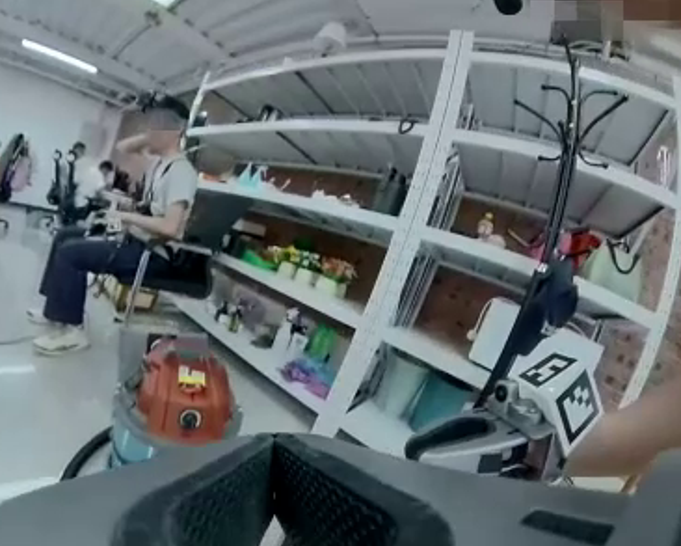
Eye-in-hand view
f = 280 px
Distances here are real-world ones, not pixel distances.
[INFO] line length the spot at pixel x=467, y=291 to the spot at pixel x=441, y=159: 0.83 meters
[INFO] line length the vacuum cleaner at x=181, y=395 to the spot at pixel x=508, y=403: 0.56 meters
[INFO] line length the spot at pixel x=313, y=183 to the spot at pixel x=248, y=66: 1.90 meters
